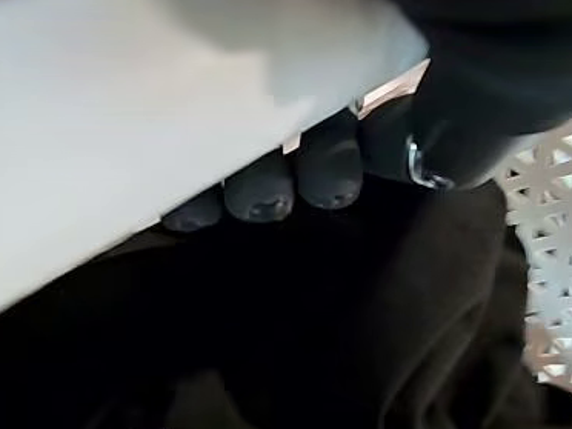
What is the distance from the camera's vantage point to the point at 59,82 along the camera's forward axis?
0.152 feet

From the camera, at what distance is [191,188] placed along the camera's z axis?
0.221ft

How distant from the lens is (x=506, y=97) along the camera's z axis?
0.067 m

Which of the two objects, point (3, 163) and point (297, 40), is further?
point (297, 40)

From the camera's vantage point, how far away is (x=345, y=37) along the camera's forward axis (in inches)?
2.71

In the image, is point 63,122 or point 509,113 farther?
point 509,113

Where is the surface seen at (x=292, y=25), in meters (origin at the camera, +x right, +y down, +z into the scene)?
(0.001, -0.025, 0.064)

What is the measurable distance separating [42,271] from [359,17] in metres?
0.055

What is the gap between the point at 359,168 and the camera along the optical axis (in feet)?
0.328

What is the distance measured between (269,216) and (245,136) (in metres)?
0.038

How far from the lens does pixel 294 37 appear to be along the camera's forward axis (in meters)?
0.064

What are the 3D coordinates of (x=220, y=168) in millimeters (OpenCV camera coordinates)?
(-10, -7, 70)

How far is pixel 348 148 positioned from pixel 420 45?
0.95 inches

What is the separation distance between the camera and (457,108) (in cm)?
7.3

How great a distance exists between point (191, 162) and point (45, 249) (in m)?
0.022

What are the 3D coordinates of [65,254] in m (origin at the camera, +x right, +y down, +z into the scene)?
(-0.026, 0.005, 0.054)

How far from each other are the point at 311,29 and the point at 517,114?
3.1 centimetres

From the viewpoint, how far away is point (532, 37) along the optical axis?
2.31 inches

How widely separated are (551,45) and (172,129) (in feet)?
0.148

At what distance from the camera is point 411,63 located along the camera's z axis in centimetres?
8.2
